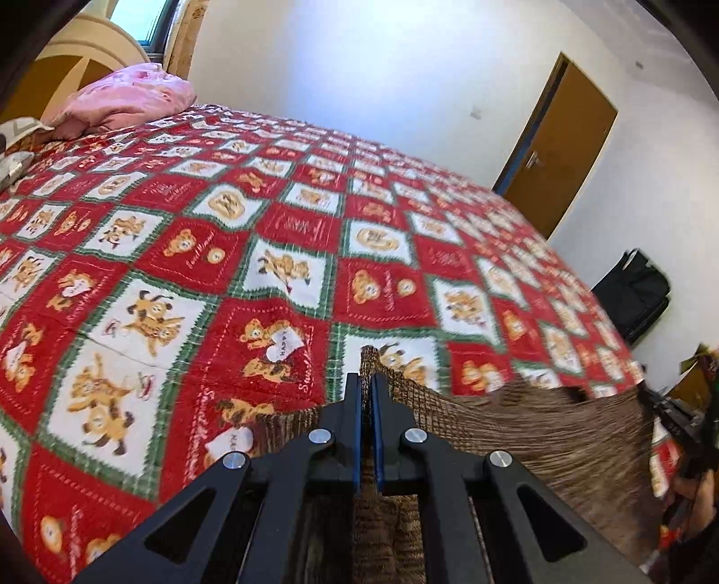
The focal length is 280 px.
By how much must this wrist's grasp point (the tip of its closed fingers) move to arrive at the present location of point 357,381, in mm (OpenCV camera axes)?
(-2, -4, -13)

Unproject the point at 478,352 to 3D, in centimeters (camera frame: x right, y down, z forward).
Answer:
(11.1, 4.0, 24.5)

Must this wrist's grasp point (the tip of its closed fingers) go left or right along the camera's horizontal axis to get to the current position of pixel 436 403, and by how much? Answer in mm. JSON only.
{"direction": "right", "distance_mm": 43}

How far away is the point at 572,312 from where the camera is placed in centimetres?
44.6

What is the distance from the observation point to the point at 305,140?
653 millimetres

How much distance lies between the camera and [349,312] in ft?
0.781

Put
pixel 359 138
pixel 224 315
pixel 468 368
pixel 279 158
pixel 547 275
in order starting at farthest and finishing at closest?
pixel 359 138 → pixel 547 275 → pixel 279 158 → pixel 468 368 → pixel 224 315

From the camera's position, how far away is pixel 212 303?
19.4 cm

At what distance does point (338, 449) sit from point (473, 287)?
296 mm

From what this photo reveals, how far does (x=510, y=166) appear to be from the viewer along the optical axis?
188.3 cm

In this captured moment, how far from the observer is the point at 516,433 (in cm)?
14.7

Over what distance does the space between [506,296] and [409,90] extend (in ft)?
6.416

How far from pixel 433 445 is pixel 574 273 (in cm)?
90.9

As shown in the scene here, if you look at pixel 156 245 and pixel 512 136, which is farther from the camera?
pixel 512 136

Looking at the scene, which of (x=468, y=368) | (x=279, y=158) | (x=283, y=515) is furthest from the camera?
(x=279, y=158)

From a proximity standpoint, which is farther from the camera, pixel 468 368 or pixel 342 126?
pixel 342 126

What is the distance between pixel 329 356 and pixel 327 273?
99mm

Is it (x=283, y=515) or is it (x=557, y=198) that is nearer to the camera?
(x=283, y=515)

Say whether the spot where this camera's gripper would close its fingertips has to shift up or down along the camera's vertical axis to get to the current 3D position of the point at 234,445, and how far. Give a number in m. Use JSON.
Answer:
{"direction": "down", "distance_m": 0.041}

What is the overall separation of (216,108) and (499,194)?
216.8 centimetres

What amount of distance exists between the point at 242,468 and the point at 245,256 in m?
0.220

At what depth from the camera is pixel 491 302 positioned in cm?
32.0

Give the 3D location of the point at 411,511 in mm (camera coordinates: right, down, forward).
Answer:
(24, 98, 106)

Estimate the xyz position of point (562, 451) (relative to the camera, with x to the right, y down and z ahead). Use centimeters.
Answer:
(14.9, 10.5, 14.5)

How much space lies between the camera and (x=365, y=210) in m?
0.398

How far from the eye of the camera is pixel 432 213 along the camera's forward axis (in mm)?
497

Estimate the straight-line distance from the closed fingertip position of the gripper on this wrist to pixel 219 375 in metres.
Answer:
0.095
